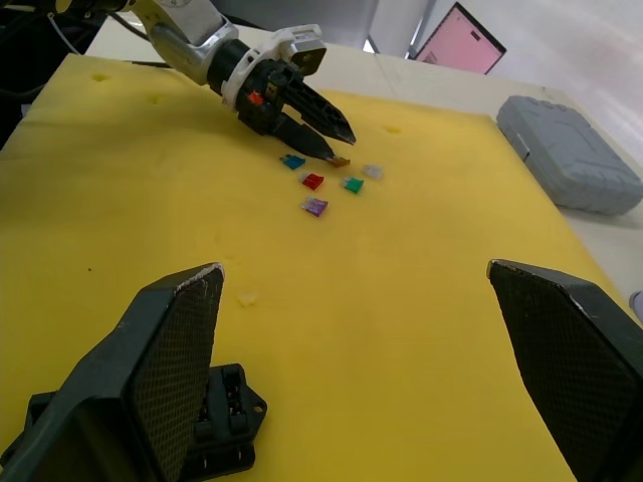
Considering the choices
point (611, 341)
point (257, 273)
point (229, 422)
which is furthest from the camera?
point (257, 273)

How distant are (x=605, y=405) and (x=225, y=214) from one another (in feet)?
0.906

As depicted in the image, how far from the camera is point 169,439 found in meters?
0.068

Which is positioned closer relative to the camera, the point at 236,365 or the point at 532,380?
the point at 532,380

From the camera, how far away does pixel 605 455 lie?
0.064 m

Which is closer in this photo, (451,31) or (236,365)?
(236,365)

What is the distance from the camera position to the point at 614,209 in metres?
0.511

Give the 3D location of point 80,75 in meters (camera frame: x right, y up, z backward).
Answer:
(-0.246, 0.164, -0.391)

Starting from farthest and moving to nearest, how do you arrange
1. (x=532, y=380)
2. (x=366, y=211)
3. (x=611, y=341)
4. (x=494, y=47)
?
(x=494, y=47), (x=366, y=211), (x=532, y=380), (x=611, y=341)

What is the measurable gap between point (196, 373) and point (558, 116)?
659 mm

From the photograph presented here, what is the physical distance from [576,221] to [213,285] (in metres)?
0.509

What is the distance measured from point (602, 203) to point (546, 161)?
88mm

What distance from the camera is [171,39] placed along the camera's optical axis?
0.348 meters

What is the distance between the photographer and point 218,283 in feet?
0.331

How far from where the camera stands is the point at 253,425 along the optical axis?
185mm

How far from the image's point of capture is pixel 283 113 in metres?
0.388

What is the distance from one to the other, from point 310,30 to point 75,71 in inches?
9.51

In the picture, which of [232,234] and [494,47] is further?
[494,47]

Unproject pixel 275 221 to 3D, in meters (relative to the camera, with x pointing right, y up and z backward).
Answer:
(-0.040, 0.014, -0.315)

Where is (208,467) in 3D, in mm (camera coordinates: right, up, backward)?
(-53, -104, -178)

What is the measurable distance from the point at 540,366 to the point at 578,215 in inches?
19.51

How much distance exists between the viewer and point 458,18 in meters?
1.211

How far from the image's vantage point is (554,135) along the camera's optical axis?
1.751 feet
